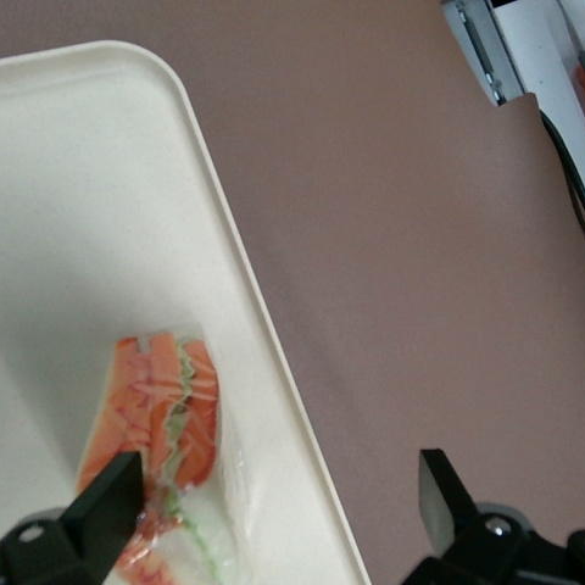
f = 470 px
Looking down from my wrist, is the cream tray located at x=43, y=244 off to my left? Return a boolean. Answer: true
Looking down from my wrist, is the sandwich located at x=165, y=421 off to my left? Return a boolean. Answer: true
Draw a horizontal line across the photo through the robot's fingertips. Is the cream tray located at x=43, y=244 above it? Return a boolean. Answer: true
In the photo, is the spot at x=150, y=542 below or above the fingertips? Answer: below
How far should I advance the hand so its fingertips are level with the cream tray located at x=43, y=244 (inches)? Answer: 3.3 inches
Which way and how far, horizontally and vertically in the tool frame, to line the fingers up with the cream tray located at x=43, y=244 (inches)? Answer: left: 4.9 inches; up: 2.6 inches
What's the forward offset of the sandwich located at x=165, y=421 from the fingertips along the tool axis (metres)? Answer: 0.028 metres
